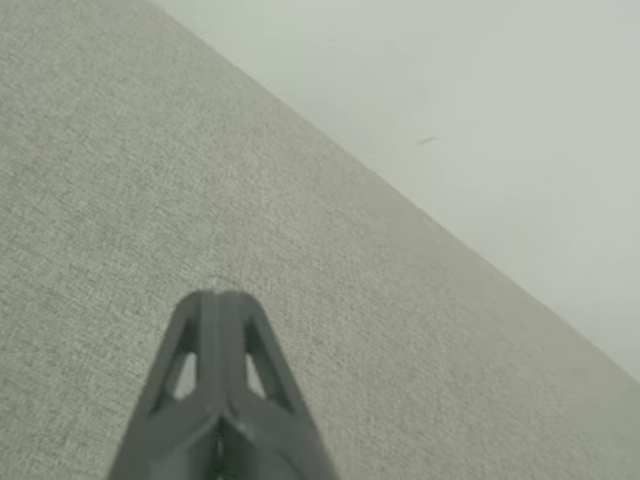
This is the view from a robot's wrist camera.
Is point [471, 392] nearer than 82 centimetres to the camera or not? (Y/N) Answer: Y
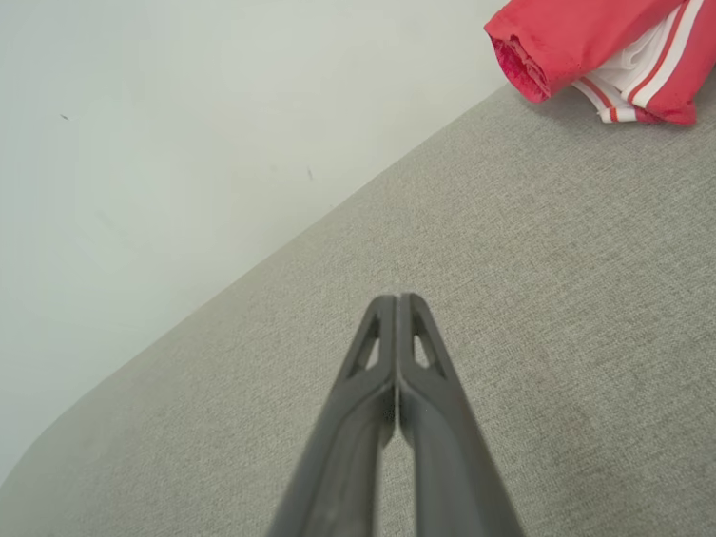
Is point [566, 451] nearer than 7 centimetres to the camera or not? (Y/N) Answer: N
